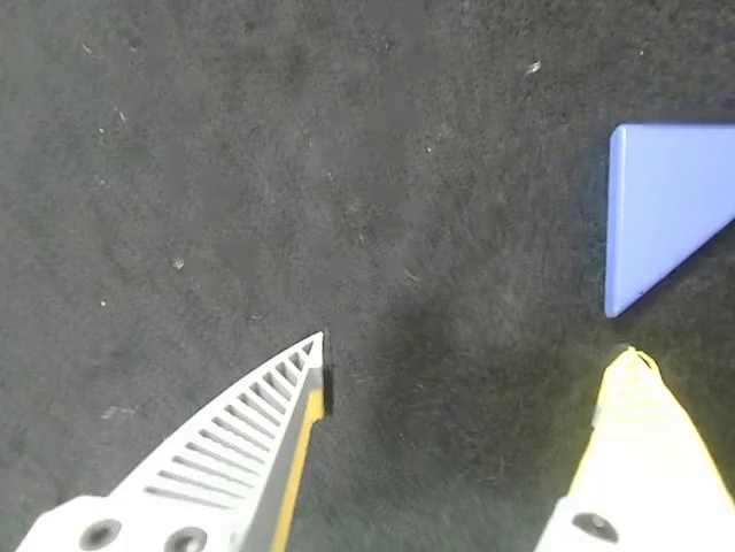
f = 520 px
Question: Depth of the blue triangle at (x=660, y=207) from the viewer, in cm? Answer in a sentence.
Answer: The blue triangle at (x=660, y=207) sits about 12.4 centimetres away.

Question: Hey, which is nearer the camera, point (x=504, y=250) or point (x=28, y=188)? Tell me briefly.
Answer: Going with point (x=504, y=250).

Question: Please report the distance between the lens and point (x=558, y=368). In cm, please. Answer in a sentence.
Answer: That's 13.1 centimetres.

Question: I need to know if point (x=45, y=211) is closer than 30 centimetres to the camera.
Answer: Yes.

